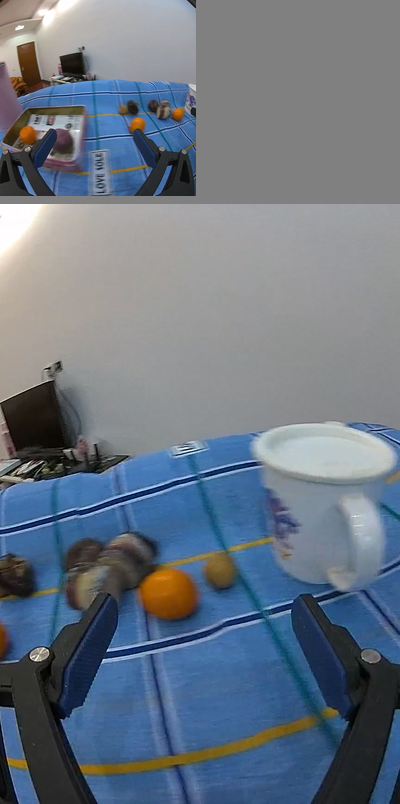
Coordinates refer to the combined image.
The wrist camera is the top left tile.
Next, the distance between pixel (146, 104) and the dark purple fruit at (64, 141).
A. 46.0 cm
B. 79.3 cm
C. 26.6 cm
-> C. 26.6 cm
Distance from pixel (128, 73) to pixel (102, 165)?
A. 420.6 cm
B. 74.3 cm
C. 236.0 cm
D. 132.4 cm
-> D. 132.4 cm
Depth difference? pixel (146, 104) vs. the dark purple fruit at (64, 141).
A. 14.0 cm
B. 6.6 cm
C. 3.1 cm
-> A. 14.0 cm
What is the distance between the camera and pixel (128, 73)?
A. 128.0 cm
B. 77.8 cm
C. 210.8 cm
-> A. 128.0 cm
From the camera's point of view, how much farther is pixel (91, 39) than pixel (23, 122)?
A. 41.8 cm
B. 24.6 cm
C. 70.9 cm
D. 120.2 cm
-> D. 120.2 cm
